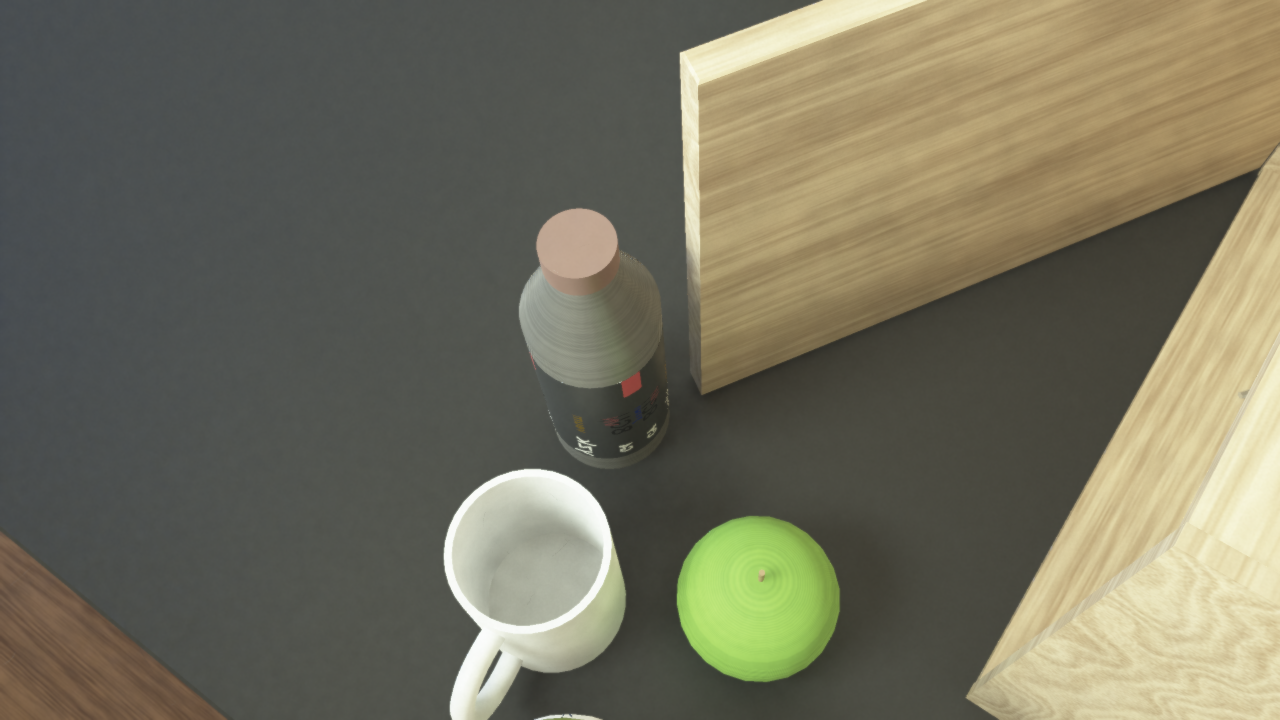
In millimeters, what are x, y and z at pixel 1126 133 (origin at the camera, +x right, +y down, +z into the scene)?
(216, -100, 495)

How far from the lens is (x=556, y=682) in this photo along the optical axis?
0.506 meters

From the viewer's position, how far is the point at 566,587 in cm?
52.0

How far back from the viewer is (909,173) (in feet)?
1.464

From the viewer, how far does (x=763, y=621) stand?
45.1 centimetres

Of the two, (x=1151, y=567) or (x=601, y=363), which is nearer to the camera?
(x=1151, y=567)

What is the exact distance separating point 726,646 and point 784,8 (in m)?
0.391

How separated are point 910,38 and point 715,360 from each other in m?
0.201

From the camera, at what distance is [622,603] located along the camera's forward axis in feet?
1.657

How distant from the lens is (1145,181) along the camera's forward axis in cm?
55.1

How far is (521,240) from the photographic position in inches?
23.90

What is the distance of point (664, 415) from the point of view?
535mm

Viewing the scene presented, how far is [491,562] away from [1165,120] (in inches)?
14.32

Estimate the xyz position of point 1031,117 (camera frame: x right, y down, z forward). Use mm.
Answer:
(157, -97, 447)

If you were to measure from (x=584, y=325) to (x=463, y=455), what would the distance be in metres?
0.154

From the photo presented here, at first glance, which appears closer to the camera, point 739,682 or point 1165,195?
point 739,682

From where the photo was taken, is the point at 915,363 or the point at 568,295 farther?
the point at 915,363

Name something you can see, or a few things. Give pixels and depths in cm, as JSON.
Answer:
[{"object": "bottle", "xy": [596, 342], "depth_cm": 43.6}]
